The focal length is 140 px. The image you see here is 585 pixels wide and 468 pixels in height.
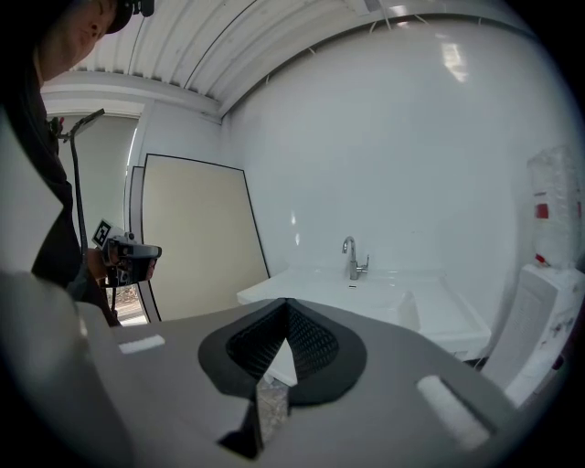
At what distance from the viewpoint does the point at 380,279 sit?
692 millimetres

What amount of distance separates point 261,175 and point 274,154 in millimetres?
227

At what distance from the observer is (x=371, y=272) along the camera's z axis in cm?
74.3

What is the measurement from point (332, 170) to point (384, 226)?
0.48 metres

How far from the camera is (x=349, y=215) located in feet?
2.69

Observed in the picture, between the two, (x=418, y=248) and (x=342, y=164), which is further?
(x=342, y=164)

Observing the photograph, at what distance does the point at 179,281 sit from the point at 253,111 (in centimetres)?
179.6

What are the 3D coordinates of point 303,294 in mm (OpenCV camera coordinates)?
(72, 336, 676)

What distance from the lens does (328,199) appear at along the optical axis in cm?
89.4

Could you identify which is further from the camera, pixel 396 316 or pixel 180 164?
pixel 180 164

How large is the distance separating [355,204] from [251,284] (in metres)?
0.99

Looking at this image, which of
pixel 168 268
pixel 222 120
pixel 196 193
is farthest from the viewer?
pixel 222 120

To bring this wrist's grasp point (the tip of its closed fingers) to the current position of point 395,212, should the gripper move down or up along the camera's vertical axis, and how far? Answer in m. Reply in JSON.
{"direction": "up", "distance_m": 0.151}

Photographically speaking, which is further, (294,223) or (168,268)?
(294,223)

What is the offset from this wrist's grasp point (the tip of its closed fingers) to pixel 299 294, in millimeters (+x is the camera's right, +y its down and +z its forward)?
(55, 284, 572)

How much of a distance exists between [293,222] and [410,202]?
0.79 m

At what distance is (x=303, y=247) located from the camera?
1.03 m

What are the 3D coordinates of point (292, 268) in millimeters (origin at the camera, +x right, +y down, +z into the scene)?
(23, 308, 1088)

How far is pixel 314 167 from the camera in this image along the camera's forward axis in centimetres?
92.9

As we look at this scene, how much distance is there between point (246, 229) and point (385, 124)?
4.303 feet

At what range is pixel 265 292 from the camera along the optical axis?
0.73 meters

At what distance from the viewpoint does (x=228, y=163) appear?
1.53m

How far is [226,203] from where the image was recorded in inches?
44.56

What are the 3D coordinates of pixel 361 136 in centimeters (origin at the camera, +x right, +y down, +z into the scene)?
(45.0, -59.0, 71.7)

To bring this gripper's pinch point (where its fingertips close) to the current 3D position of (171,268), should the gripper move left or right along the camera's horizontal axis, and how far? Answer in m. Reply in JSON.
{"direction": "left", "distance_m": 0.733}

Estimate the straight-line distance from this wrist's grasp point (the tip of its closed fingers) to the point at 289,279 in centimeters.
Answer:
84.5

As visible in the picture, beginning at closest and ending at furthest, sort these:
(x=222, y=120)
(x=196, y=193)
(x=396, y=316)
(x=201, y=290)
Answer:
(x=396, y=316), (x=201, y=290), (x=196, y=193), (x=222, y=120)
